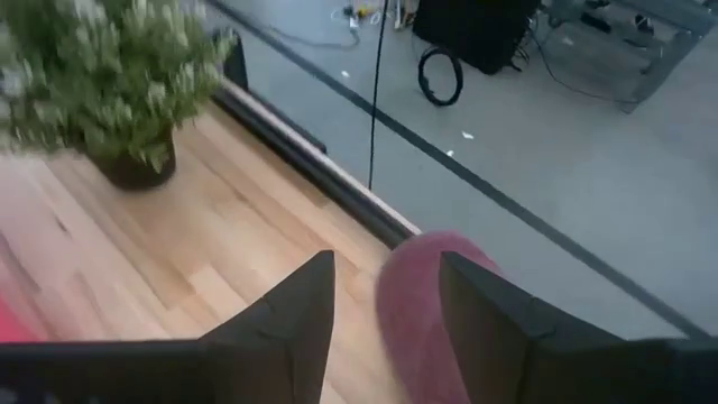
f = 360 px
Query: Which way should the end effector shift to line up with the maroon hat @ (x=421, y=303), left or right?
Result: Compared with the jaws, the maroon hat @ (x=421, y=303) is off to the right.
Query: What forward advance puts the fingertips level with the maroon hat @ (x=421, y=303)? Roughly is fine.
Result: The axial distance from the jaws to the maroon hat @ (x=421, y=303) is 16 cm.
